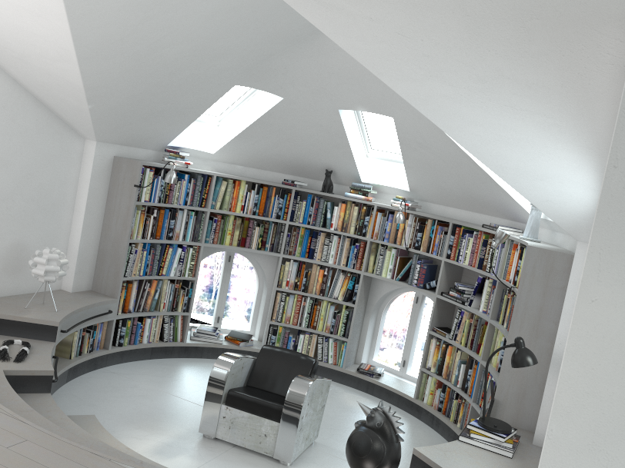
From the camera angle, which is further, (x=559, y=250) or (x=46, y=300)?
(x=46, y=300)

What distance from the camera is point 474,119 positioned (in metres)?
3.68

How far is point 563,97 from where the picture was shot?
126 inches

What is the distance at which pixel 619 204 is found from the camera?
2.56 meters

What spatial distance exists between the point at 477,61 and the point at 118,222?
446 centimetres

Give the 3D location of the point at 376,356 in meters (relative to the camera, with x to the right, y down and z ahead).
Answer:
(1.75, 3.39, 18.92)

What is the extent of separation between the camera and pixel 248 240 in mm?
7630

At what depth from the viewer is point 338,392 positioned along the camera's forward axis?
7.35m

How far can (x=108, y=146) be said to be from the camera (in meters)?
6.60

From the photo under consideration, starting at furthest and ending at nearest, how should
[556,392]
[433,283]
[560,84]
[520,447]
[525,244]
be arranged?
[433,283] > [525,244] > [520,447] > [560,84] > [556,392]

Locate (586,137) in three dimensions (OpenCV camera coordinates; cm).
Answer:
(140, -49, 346)

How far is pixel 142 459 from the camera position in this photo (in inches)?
183

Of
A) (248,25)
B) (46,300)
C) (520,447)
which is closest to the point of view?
(520,447)

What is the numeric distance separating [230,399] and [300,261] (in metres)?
2.47

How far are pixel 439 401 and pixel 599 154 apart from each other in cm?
385

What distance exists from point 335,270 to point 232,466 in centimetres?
317

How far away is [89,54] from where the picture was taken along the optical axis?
4.76 meters

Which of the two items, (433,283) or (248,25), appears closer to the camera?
(248,25)

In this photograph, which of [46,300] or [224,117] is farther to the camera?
[224,117]

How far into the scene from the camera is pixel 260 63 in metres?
5.93

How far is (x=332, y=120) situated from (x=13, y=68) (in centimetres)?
297

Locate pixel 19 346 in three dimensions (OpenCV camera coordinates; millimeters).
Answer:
(-2287, 877, 5353)

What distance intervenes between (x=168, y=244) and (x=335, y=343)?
2.16 metres
